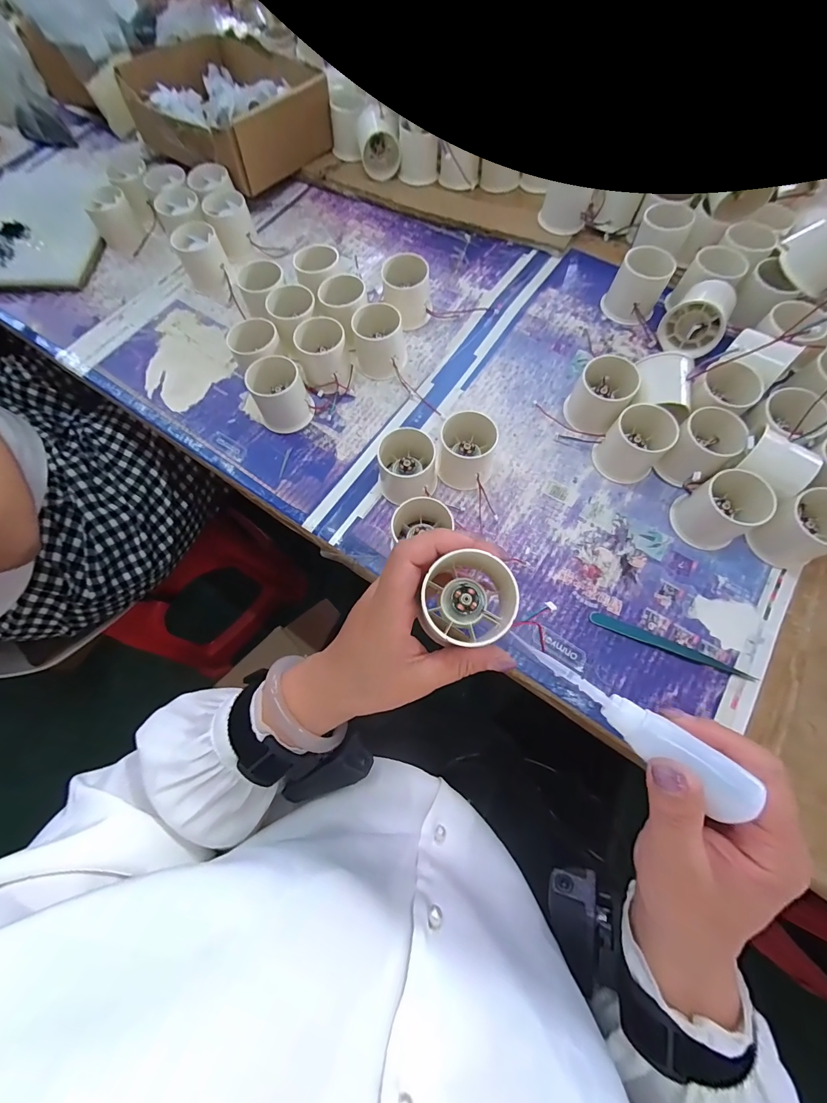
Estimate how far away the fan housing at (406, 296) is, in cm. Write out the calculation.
Opposite edges: (404, 252), (408, 330)
Real size: about 8.7 cm
Size in pixels = sqrt((408 - 404)^2 + (330 - 252)^2) = 78 px
Focal length: about 380 px
Depth = focal length * real size / size in pixels = 380 * 8.7 / 78 = 42.4 cm
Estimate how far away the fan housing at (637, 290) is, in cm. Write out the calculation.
Opposite edges: (658, 247), (616, 323)
Real size: about 9.2 cm
Size in pixels = sqrt((658 - 616)^2 + (323 - 247)^2) = 87 px
Depth = focal length * real size / size in pixels = 380 * 9.2 / 87 = 40.2 cm
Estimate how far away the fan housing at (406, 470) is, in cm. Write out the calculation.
Opposite edges: (399, 427), (399, 504)
Real size: about 7.2 cm
Size in pixels = 504 - 427 = 77 px
Depth = focal length * real size / size in pixels = 380 * 7.2 / 77 = 35.5 cm
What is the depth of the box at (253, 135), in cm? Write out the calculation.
Opposite edges: (123, 62), (323, 155)
Real size: about 30.1 cm
Size in pixels = sqrt((323 - 123)^2 + (155 - 62)^2) = 221 px
Depth = focal length * real size / size in pixels = 380 * 30.1 / 221 = 51.8 cm
